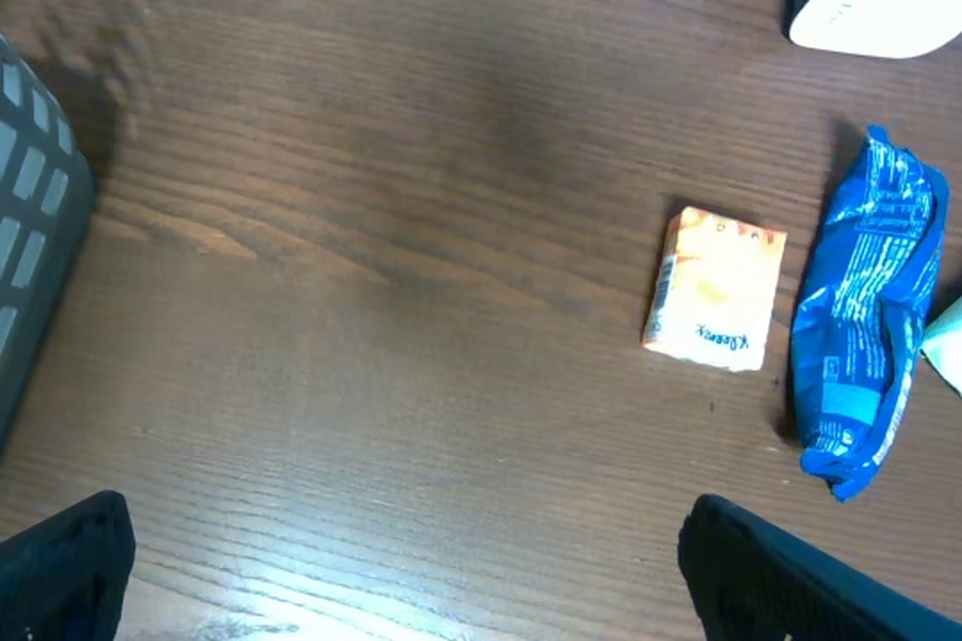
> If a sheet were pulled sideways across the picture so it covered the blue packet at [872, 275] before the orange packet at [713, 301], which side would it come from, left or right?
right
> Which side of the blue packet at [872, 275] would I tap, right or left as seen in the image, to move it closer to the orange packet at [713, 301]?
right
